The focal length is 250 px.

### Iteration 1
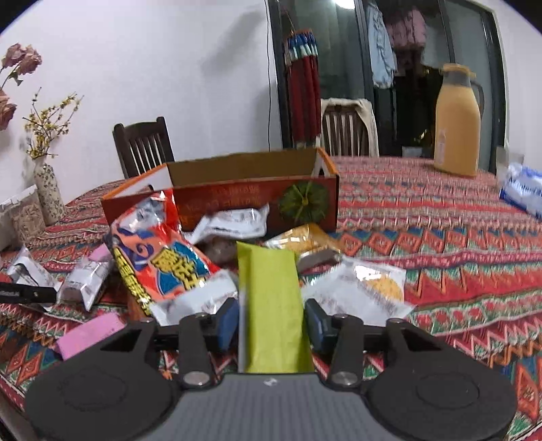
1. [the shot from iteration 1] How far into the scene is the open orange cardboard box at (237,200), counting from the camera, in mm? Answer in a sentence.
From the lens, the open orange cardboard box at (237,200) is about 281 millimetres away.
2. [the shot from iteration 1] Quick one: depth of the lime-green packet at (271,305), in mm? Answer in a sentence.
The lime-green packet at (271,305) has a depth from the camera of 129 millimetres.

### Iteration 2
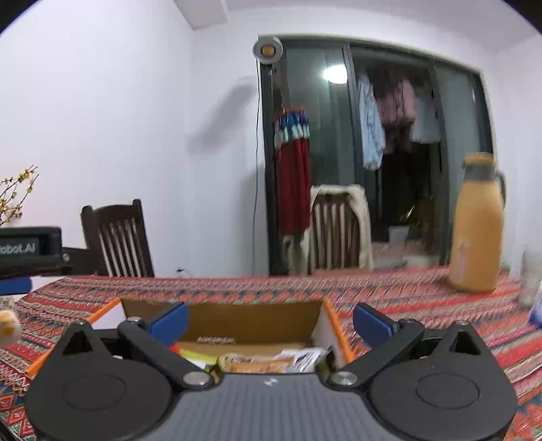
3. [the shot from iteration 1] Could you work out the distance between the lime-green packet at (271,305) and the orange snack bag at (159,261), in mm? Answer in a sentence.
The actual distance between the lime-green packet at (271,305) and the orange snack bag at (159,261) is close to 130 millimetres.
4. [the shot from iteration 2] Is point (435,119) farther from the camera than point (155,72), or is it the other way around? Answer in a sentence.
From the camera's viewpoint, the farther of point (435,119) and point (155,72) is point (435,119).
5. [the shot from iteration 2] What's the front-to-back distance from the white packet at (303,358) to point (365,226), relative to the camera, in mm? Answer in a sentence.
Compared with the white packet at (303,358), point (365,226) is farther from the lens by 1284 millimetres.
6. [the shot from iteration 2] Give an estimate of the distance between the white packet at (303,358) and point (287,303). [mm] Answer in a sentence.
distance from the white packet at (303,358) to point (287,303) is roughly 105 millimetres
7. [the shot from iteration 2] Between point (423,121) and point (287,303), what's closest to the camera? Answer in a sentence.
Between point (423,121) and point (287,303), the one more in the foreground is point (287,303).
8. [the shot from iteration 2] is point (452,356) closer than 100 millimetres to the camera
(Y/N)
Y
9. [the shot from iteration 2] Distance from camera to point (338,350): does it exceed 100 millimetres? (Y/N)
Y
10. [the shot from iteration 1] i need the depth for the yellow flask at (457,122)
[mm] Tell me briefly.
The depth of the yellow flask at (457,122) is 453 millimetres.
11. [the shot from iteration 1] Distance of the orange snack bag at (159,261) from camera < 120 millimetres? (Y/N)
N
